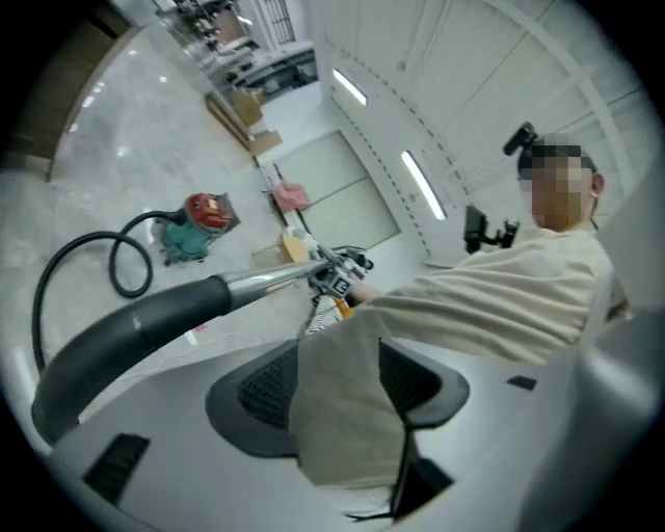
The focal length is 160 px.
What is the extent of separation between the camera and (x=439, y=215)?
1.976m

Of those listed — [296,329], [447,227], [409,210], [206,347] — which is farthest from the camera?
[409,210]

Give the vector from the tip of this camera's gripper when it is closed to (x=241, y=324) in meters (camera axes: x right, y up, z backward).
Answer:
(-0.745, -0.399, -0.969)

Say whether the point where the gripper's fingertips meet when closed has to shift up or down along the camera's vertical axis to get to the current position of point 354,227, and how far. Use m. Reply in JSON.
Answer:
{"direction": "up", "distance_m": 1.019}

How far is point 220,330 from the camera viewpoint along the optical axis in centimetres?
87.1

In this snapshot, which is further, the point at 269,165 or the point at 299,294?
the point at 269,165

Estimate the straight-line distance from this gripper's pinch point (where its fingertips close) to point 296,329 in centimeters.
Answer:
194.6

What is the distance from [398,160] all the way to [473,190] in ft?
5.694

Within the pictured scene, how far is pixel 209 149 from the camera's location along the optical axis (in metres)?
1.553

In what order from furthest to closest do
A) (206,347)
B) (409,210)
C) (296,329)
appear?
(409,210)
(296,329)
(206,347)

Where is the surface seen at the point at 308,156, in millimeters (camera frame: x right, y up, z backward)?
(-756, 2968, -3684)

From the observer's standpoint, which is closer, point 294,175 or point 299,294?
point 299,294

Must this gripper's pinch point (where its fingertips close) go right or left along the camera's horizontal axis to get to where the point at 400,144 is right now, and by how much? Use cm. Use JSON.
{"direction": "right", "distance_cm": 115.8}

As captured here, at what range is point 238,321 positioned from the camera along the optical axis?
1064 mm

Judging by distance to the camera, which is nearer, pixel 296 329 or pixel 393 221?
pixel 296 329

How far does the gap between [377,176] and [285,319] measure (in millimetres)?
3713

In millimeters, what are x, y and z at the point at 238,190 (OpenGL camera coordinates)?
(-1509, 1178, -2065)

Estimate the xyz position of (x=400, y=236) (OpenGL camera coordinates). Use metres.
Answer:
(1.543, 0.732, -3.593)

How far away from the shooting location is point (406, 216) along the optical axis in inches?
139.21

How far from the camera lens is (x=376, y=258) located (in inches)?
144.30

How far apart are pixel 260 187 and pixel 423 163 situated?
3336mm

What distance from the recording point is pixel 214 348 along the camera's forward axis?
2.478ft

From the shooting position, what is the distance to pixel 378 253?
365.6cm

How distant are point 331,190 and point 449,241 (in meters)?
2.889

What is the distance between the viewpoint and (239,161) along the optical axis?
252.2 centimetres

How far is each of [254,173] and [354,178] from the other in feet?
8.119

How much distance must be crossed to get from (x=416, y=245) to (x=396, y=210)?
98.2 cm
